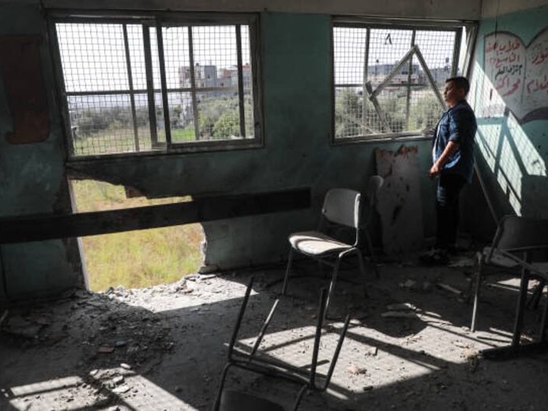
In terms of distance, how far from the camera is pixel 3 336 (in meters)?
3.61

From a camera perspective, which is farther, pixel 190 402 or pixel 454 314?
pixel 454 314

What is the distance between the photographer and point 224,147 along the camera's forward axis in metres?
4.41

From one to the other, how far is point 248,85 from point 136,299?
89.5 inches

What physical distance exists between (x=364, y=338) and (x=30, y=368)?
238 cm

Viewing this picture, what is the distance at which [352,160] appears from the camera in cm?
490

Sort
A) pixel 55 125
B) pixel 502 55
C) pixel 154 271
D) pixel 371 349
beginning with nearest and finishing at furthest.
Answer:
pixel 371 349 → pixel 55 125 → pixel 502 55 → pixel 154 271

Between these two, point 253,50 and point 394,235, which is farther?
point 394,235

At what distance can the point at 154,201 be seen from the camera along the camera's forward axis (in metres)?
5.31

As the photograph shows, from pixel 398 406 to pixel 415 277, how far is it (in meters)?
2.00

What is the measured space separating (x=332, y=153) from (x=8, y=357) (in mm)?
3354

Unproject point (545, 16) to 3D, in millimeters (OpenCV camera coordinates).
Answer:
(2535, -1764, 4192)

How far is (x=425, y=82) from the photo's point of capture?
5176mm

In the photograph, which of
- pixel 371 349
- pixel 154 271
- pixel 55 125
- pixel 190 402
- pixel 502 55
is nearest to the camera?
pixel 190 402

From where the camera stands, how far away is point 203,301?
4.14 metres

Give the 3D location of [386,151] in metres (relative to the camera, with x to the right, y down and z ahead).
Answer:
(1.24, -0.59, 4.99)

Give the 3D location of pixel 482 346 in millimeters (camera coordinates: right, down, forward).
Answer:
(1502, 1014, 3238)

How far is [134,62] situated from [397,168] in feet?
9.56

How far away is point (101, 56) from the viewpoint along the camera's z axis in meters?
3.91

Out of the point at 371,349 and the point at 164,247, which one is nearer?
the point at 371,349

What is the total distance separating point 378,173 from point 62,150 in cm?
312

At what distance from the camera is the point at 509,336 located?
11.0 ft

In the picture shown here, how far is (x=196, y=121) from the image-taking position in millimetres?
4311
